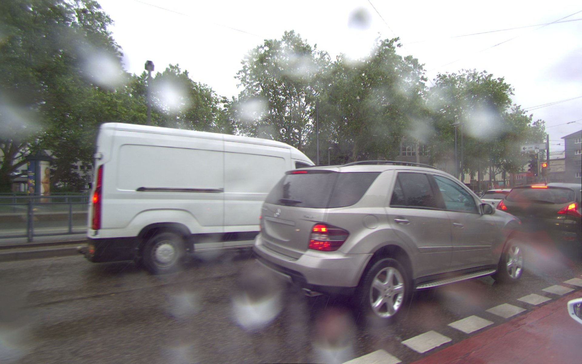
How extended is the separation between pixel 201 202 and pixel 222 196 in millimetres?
413

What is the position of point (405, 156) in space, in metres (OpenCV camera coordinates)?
(23.86, -5.75, 63.57)

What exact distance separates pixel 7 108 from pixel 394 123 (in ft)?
115

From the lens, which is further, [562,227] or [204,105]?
[562,227]

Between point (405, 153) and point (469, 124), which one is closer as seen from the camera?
point (469, 124)

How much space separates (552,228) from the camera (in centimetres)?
647

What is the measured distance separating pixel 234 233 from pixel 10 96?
2793 cm

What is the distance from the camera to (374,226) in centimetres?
326

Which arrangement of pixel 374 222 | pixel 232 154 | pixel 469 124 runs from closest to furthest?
pixel 374 222 → pixel 232 154 → pixel 469 124

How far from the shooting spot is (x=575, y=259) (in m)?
6.22

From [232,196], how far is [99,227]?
217 centimetres

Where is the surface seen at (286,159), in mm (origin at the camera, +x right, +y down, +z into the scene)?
(-135, -499, 6293)

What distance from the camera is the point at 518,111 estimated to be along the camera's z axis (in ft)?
156

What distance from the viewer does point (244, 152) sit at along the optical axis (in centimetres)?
577

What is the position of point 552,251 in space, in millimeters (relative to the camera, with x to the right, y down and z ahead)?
(5639, 1409, 6496)

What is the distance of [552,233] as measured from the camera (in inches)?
256

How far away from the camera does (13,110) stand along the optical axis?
74.7 feet

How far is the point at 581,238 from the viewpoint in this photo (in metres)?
6.36

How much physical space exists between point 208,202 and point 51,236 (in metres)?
4.30

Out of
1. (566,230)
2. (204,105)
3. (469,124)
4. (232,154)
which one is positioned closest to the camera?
(204,105)

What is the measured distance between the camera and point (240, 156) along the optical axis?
5788mm

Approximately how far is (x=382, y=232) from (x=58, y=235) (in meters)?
7.50

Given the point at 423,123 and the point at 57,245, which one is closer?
the point at 57,245
